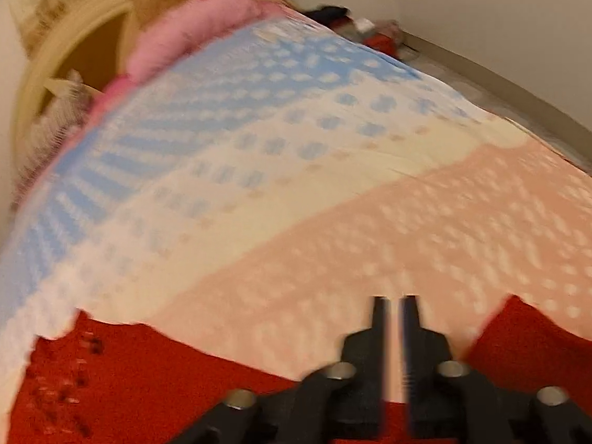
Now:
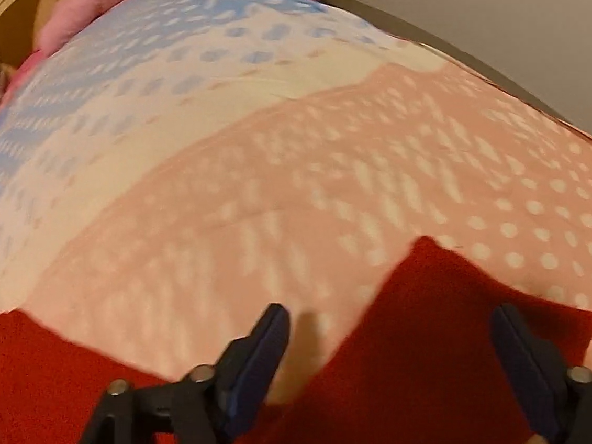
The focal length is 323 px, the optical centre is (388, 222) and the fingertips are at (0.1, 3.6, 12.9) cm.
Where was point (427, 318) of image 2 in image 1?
[512, 350]
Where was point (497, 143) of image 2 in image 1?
[568, 218]
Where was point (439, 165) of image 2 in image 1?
[525, 238]
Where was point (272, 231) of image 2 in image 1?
[406, 285]
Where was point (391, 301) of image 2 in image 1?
[486, 338]
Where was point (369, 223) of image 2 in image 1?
[475, 283]
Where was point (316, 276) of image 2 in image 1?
[438, 318]
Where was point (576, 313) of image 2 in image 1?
out of view
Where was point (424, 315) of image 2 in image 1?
[511, 348]
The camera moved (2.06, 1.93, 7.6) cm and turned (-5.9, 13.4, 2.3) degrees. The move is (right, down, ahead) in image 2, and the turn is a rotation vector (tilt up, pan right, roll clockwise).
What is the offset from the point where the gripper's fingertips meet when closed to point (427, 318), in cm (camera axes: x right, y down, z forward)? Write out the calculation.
Match in image 1: (512, 350)
Lens distortion: too large to triangulate
Estimated depth ~ 13.7 cm
Right of the camera = (x - centre x) * depth / focal length = (427 - 388) * 13.7 / 323 = 1.7 cm
Down from the camera = (y - centre y) * depth / focal length = (318 - 222) * 13.7 / 323 = 4.1 cm
From the fingertips = (right, down, depth) - fingertips = (1.7, 4.1, 13.7) - (0.1, 3.6, 12.9) = (1.6, 0.5, 0.8) cm
Between the fingers? maybe
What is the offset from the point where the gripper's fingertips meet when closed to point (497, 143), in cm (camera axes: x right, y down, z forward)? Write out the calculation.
Match in image 1: (568, 218)
Lens distortion: too large to triangulate
Estimated depth ~ 22.4 cm
Right of the camera ~ 8.0 cm
Down from the camera ~ -5.9 cm
From the fingertips = (right, down, depth) - fingertips = (8.0, -5.9, 22.4) - (0.1, 3.6, 12.9) = (7.9, -9.5, 9.5) cm
Between the fingers? no
